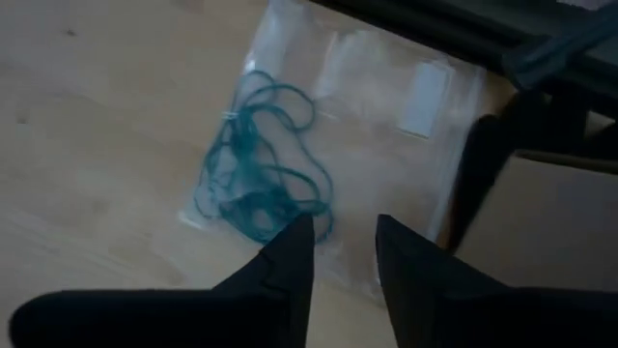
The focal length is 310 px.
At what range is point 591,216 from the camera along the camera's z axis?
0.301 ft

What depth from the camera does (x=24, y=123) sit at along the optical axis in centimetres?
21.8

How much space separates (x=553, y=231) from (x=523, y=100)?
12.5 cm

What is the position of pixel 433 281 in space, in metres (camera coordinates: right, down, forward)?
(0.024, 0.021, 0.062)

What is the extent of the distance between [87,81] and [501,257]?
0.269 meters

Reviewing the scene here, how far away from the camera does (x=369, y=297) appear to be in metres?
0.190

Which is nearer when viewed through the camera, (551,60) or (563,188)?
(563,188)

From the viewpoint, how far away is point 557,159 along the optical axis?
0.110 metres

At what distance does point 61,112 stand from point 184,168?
0.101 m

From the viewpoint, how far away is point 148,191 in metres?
0.206

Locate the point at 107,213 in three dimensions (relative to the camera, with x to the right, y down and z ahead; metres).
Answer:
(-0.135, 0.025, 0.206)

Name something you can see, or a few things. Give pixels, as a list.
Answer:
- clear bag [387,145]

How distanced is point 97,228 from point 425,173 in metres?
0.217

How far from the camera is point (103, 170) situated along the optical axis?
21.0cm

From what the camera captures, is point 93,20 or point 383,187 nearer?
point 383,187

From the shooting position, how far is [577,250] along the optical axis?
9.0 centimetres

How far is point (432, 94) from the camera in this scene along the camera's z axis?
20.2 cm

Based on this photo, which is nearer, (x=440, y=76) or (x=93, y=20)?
(x=440, y=76)
